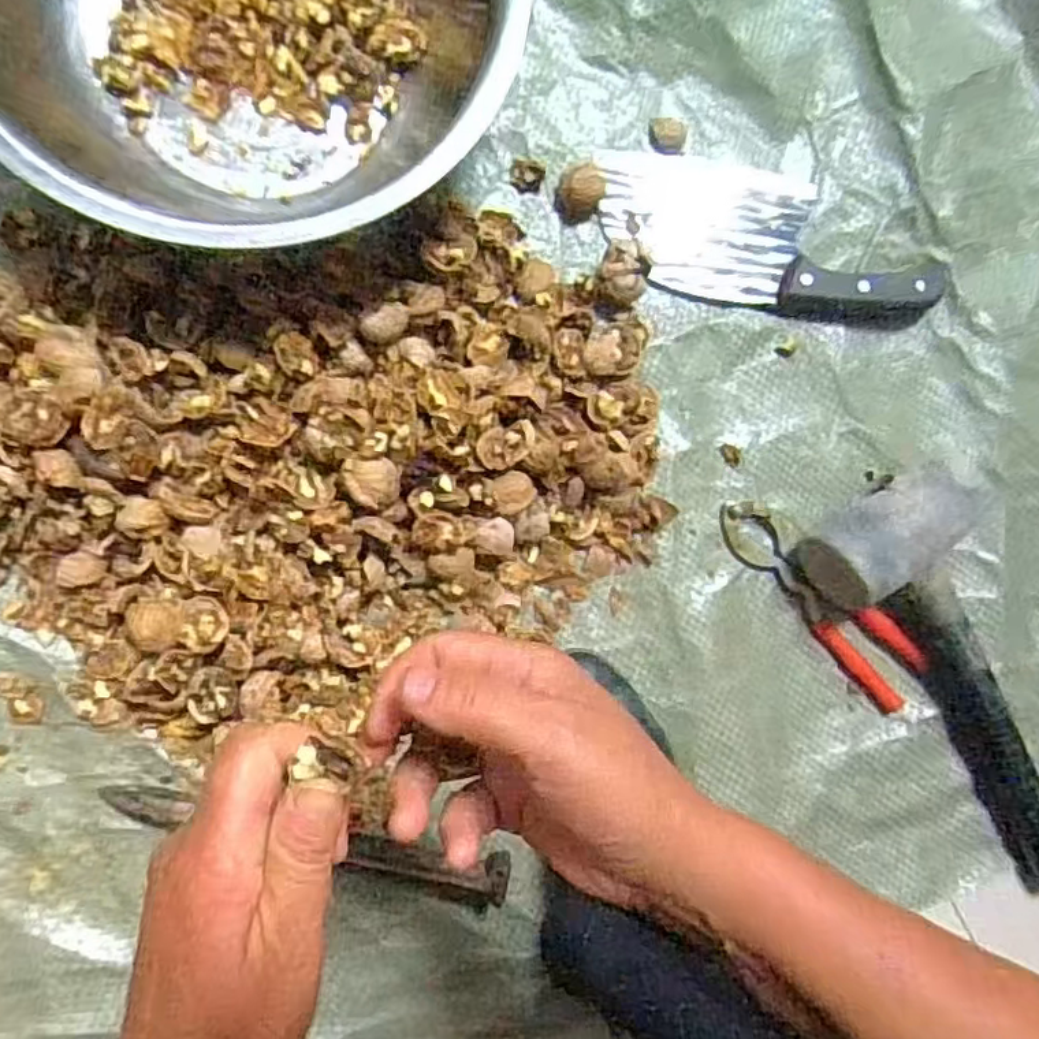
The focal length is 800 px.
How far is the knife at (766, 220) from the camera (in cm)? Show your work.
Edge pixels: (596, 213), (946, 270)
Actual span parallel to the image plane ~ 23.7 cm
Span in the image = sqrt((946 - 596)**2 + (270 - 213)**2) = 355 px
Depth = focal length * actual span / span in the image = 800 * 23.7 / 355 = 53.4 cm
